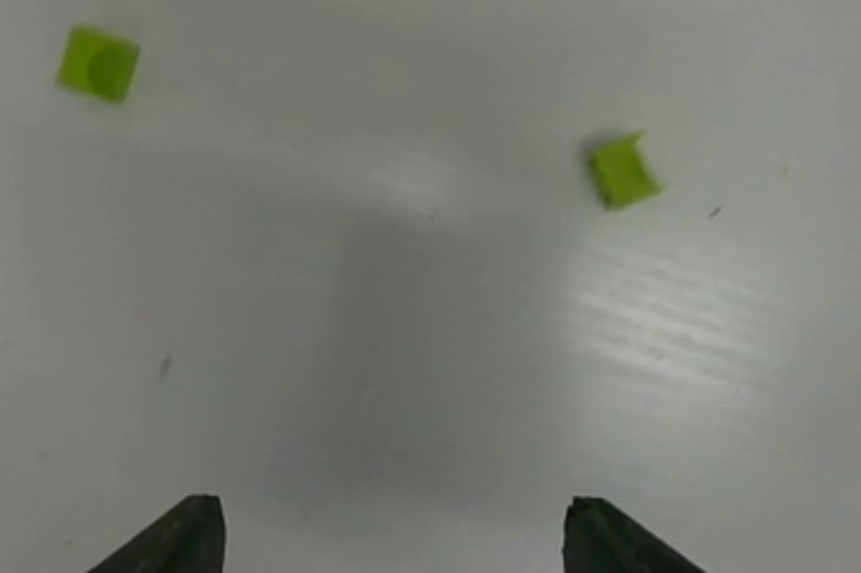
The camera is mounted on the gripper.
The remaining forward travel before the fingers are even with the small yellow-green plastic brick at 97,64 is 13.4 cm.
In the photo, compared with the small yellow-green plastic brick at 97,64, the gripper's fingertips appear lower.
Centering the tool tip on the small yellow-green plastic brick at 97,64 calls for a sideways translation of 7.4 cm left.
